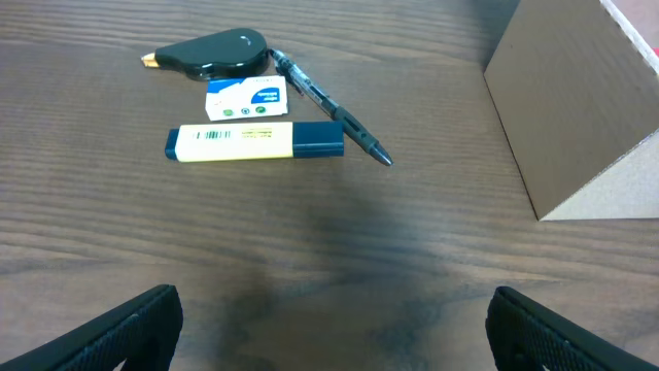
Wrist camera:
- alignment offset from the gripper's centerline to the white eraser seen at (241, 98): 6.3 centimeters to the left and 2.5 centimeters up
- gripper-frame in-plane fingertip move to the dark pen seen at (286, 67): 3.5 centimeters to the left and 4.1 centimeters up
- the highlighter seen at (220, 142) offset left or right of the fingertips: 7.1 centimeters to the left
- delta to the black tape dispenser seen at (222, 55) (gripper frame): 8.3 centimeters to the left, 5.0 centimeters up and 20.0 centimeters forward
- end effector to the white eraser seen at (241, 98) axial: 16.5 centimeters
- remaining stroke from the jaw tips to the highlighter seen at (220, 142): 13.4 centimeters
